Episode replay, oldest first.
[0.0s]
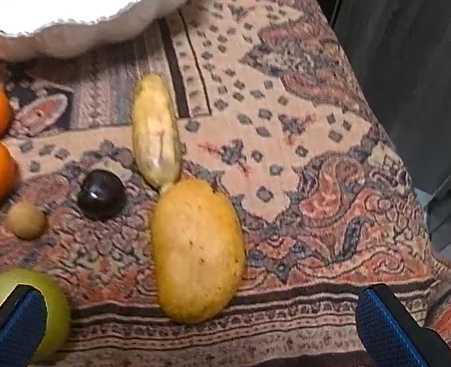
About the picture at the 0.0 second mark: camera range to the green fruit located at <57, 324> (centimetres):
16.6
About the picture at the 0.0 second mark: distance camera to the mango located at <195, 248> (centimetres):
19.1
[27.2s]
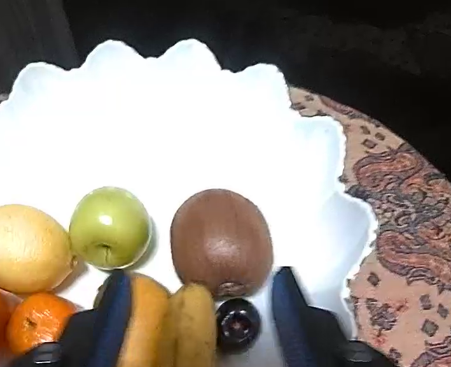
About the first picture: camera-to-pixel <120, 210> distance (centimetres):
23.5
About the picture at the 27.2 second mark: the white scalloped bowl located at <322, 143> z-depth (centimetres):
22.2
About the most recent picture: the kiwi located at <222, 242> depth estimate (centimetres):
19.4
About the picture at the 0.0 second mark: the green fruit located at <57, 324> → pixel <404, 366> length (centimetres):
15.1
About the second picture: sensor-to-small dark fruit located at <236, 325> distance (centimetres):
18.9
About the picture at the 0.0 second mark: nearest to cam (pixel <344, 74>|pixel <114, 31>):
pixel <114, 31>
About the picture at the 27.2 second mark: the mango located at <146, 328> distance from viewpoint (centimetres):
17.7
